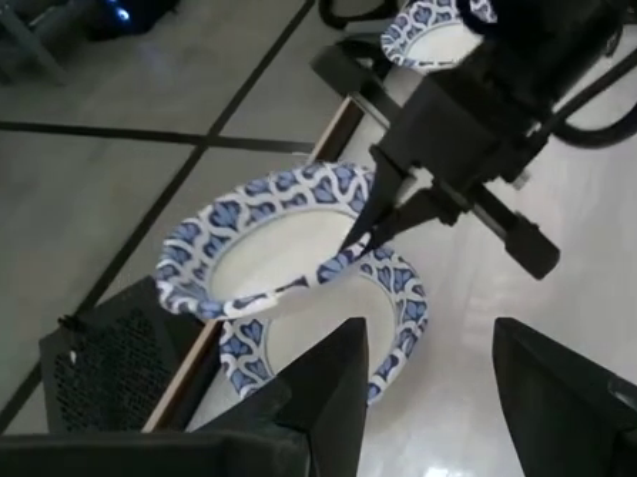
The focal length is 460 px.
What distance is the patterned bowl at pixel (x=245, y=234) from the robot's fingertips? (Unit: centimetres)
Looks like 30.5 cm.

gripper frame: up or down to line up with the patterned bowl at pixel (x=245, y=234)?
Move down.

